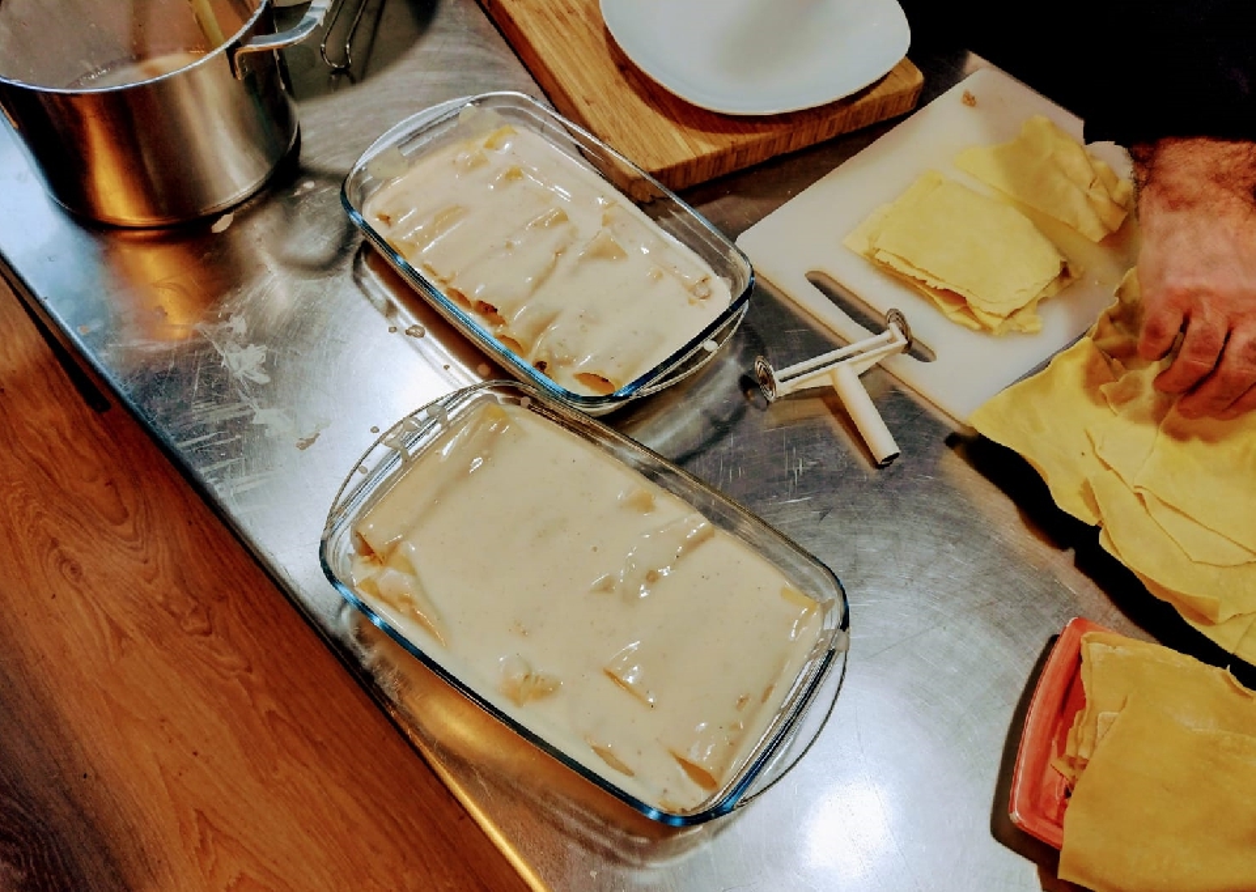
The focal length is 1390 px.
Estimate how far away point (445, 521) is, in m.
0.90
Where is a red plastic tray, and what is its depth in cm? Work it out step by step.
Pixel: (1049, 739)
Edges: (1031, 833), (1073, 619)
Apparent size = sqrt((1073 - 1031)^2 + (833 - 619)^2) = 218 px
True size: about 13.9 cm
Depth = focal length * true size / apparent size = 1390 * 13.9 / 218 = 88.6 cm
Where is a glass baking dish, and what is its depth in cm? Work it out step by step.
Pixel: (637, 463)
Edges: (355, 467), (826, 718)
Apparent size = sqrt((826 - 355)^2 + (718 - 467)^2) = 534 px
True size: about 34.4 cm
Depth = focal length * true size / apparent size = 1390 * 34.4 / 534 = 89.5 cm
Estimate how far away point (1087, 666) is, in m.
0.89
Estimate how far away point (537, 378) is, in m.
0.96
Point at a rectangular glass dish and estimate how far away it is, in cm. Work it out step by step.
Pixel: (590, 598)
Edges: (363, 461), (818, 731)
Apparent size = sqrt((818 - 363)^2 + (731 - 461)^2) = 529 px
True size: about 33.8 cm
Depth = focal length * true size / apparent size = 1390 * 33.8 / 529 = 88.8 cm
